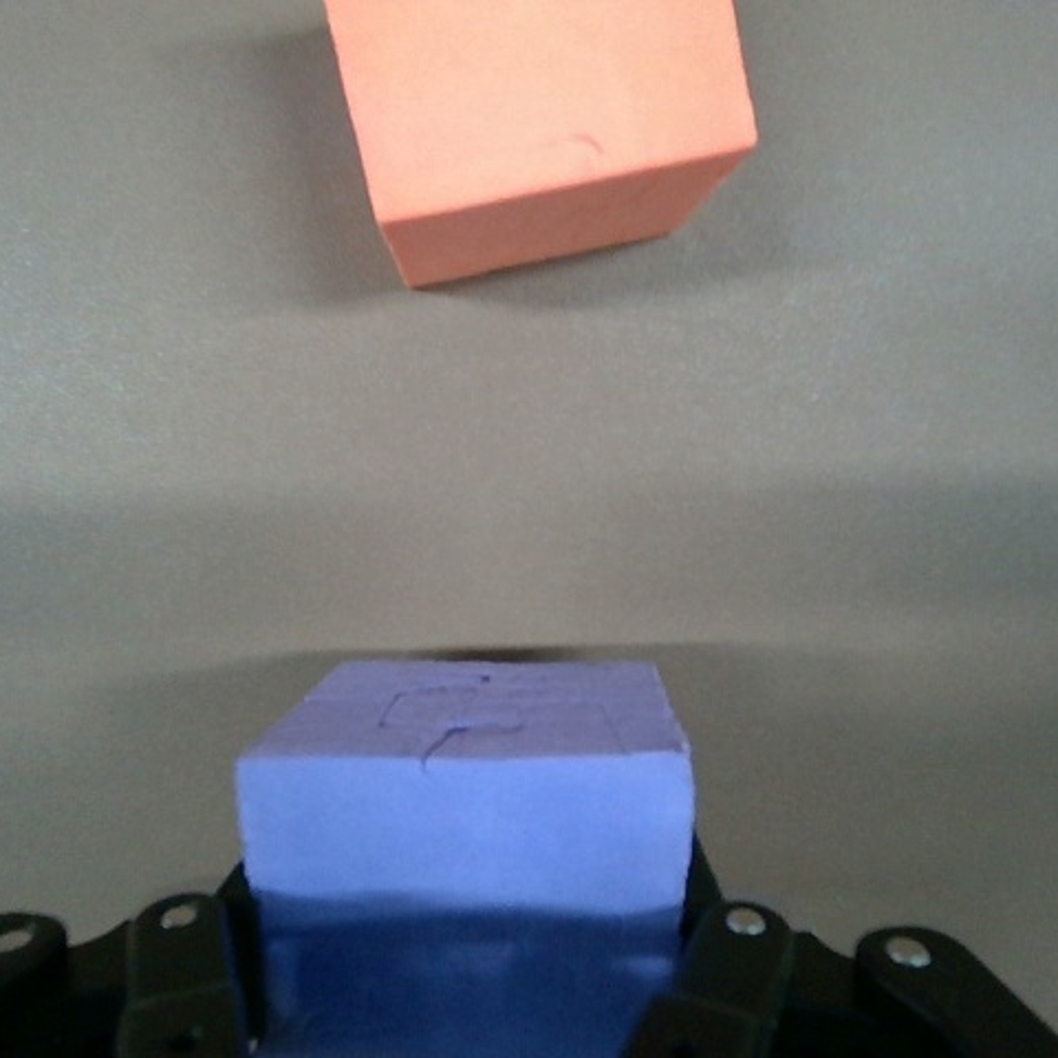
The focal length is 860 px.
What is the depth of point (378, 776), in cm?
11.3
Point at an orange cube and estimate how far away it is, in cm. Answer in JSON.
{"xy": [536, 131], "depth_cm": 13.0}
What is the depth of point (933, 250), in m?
0.195
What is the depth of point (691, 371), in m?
0.195
